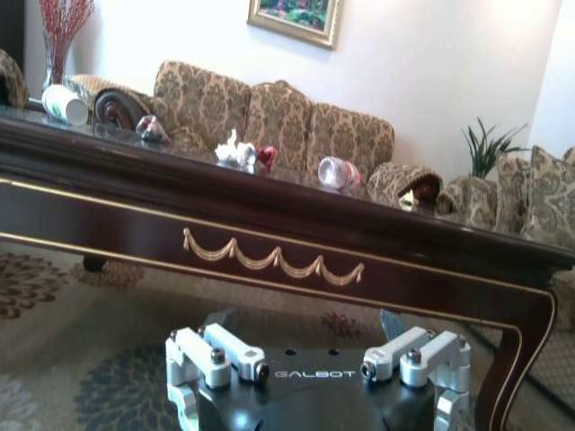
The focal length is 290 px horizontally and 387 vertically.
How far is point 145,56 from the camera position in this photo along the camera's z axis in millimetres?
2536

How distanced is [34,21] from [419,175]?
3.184 meters

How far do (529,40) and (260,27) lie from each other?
268.1cm

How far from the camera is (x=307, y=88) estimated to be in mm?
2727

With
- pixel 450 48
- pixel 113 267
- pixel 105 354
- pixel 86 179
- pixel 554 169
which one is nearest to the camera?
pixel 86 179

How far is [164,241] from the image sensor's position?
0.695 meters

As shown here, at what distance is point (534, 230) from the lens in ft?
4.967

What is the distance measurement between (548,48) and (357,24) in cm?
200.6

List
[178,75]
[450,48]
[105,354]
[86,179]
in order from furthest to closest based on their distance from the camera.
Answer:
[450,48], [178,75], [105,354], [86,179]

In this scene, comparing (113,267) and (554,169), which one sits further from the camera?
(554,169)

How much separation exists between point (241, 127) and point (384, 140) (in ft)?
4.018

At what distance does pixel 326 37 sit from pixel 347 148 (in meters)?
0.845

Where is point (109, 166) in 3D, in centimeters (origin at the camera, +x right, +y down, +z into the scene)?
(-39.4, -8.5, 62.8)

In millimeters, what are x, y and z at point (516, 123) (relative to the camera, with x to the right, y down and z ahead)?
(2330, -742, 3008)

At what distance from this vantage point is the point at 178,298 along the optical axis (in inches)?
49.82

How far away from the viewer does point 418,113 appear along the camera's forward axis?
287.3 cm

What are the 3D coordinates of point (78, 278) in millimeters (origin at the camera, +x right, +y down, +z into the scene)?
(-914, 193, 1242)

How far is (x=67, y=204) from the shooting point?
0.658 m

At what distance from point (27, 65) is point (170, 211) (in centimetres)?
276.2

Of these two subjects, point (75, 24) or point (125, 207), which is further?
point (75, 24)

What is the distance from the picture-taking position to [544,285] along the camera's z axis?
843 mm

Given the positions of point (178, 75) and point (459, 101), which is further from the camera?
point (459, 101)

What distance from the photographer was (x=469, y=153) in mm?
2984
